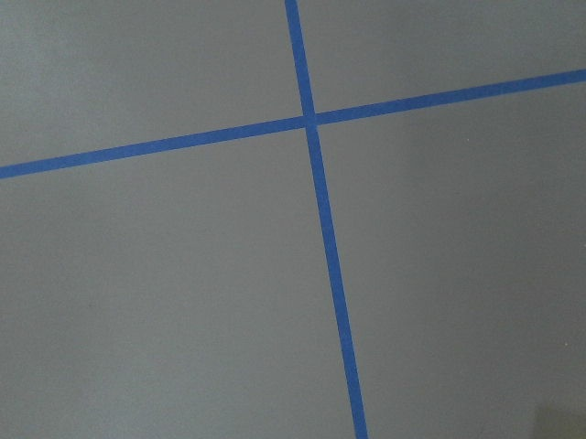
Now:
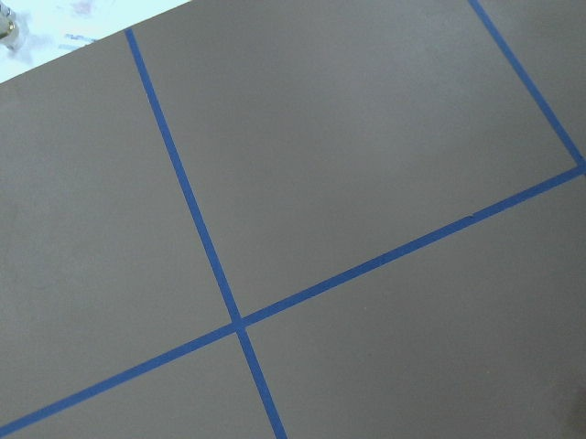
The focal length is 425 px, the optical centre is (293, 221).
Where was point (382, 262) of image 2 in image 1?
[503, 89]
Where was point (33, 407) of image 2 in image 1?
[45, 155]
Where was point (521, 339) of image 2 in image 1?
out of view
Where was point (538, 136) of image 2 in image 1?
out of view
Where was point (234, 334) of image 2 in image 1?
[303, 129]
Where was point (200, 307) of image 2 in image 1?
[267, 88]
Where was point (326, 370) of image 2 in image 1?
[400, 197]
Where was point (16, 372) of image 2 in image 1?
[28, 110]
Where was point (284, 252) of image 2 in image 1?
[386, 47]
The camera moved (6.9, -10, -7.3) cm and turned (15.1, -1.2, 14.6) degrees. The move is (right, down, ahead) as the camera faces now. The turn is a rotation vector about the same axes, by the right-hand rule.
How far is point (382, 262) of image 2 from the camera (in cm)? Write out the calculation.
Match in image 1: (503, 89)
Lens distortion: small
With the camera's turn undone = (503, 89) rotated by (-15.1, 1.2, -14.6) degrees = (477, 157)
Shift in y = 157 − 262 = -105 px
Pixels from centre = 157 − 221 = -64 px
Depth = (focal length × move down − pixels from centre × move ahead) / shift = (425 × (-10) − (-64) × (-7.3)) / (-105) = (-4250 − 467.2) / (-105) = -4717.2 / (-105) = 44.9 cm
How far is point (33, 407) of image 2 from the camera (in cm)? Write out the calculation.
Match in image 1: (45, 155)
Lens distortion: small
With the camera's turn undone = (45, 155) rotated by (-15.1, 1.2, -14.6) degrees = (59, 330)
Shift in y = 330 − 407 = -77 px
Pixels from centre = 330 − 221 = 109 px
Depth = (focal length × move down − pixels from centre × move ahead) / shift = (425 × (-10) − 109 × (-7.3)) / (-77) = (-4250 − (-795.7)) / (-77) = -3454.3 / (-77) = 44.9 cm
